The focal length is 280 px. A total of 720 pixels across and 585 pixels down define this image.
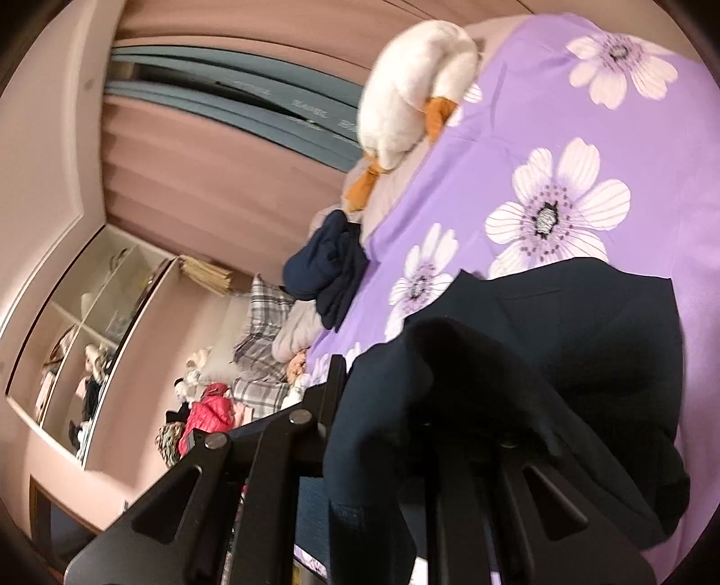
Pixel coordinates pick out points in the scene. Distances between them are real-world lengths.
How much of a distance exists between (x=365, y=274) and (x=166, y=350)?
5.335 ft

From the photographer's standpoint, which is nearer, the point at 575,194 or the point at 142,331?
the point at 575,194

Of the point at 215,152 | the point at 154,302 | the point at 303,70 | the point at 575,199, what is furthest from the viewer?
the point at 154,302

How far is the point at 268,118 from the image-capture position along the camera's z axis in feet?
3.58

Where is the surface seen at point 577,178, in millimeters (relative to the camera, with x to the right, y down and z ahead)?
(257, -137, 232)

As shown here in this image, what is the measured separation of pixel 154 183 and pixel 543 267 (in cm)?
199.7

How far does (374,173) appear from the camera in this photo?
933 mm

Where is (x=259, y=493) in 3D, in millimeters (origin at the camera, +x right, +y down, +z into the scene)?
(-23, 45, 48)

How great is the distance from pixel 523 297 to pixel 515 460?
0.24m

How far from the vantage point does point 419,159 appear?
607 mm

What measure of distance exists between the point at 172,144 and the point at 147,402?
1.60 meters

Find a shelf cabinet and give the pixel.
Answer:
[86, 333]

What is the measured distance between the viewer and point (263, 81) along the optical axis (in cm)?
94.4

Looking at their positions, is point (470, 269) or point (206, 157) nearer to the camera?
point (470, 269)

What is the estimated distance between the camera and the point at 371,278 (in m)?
0.77

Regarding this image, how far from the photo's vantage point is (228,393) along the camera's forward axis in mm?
1245

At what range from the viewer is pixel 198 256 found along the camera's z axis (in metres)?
1.76

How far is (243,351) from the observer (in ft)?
4.18
